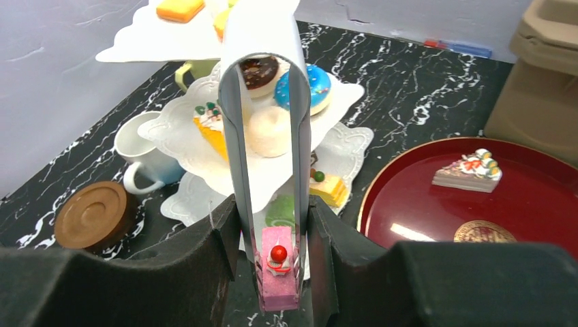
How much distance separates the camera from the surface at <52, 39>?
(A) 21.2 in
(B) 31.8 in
(A)
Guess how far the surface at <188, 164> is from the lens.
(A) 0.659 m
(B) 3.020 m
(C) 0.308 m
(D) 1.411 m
(C)
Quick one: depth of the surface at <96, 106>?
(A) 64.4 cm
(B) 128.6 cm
(A)
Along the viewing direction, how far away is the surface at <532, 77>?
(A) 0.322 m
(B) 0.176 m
(A)
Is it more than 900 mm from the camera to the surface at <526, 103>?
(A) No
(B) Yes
(A)
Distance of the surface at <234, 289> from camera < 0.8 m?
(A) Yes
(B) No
(A)
